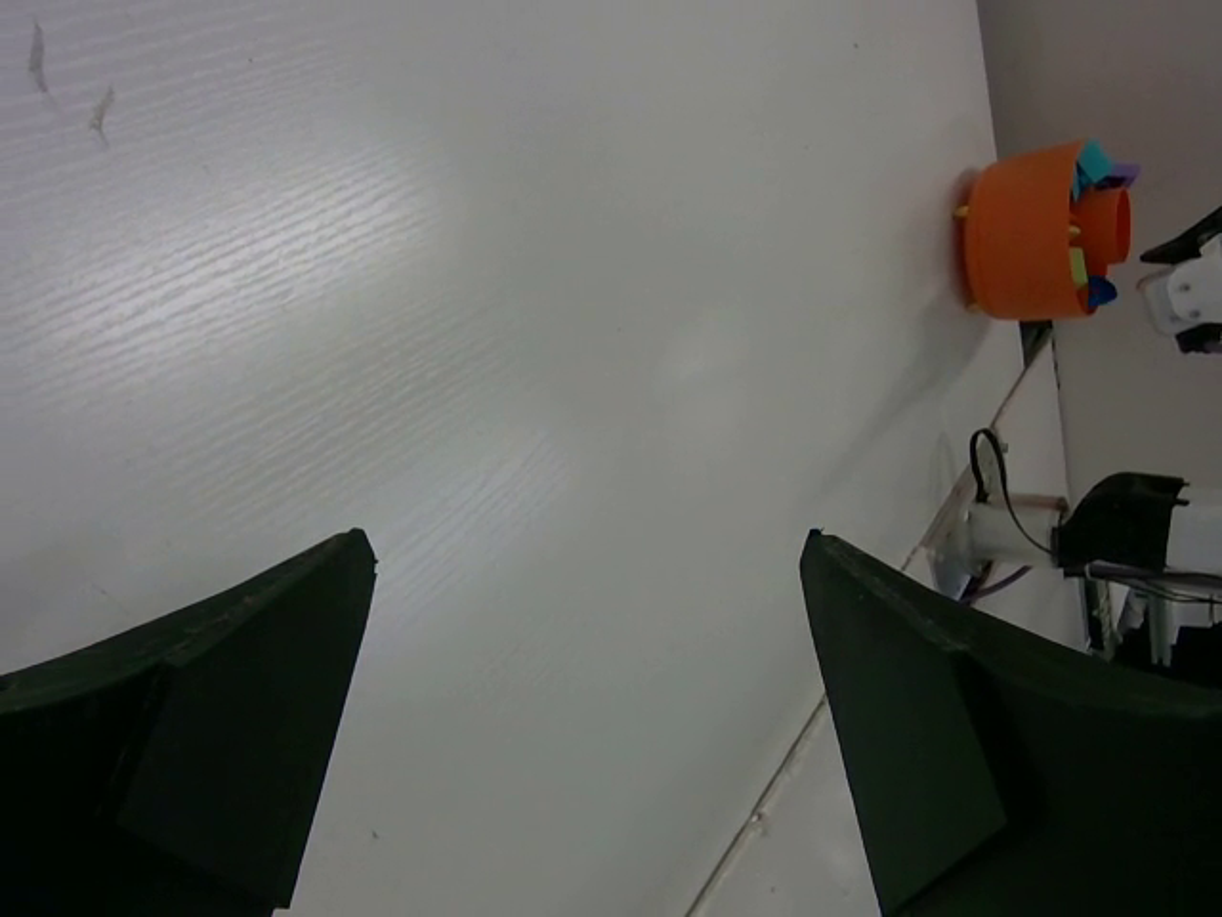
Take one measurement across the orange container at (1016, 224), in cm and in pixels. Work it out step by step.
Actual size ≈ 13.8 cm
Edges: (1021, 156), (1028, 318)
Apparent size = √((1028 - 1021)² + (318 - 156)²) = 162 px
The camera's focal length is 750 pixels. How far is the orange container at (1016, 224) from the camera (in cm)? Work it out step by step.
Distance = focal length × actual size / apparent size = 750 × 13.8 / 162 = 63.9 cm
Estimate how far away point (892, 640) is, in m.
0.10
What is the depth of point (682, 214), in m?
0.40
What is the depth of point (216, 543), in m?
0.24
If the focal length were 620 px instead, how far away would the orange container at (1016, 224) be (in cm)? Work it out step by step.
Distance = focal length × actual size / apparent size = 620 × 13.8 / 162 = 52.8 cm
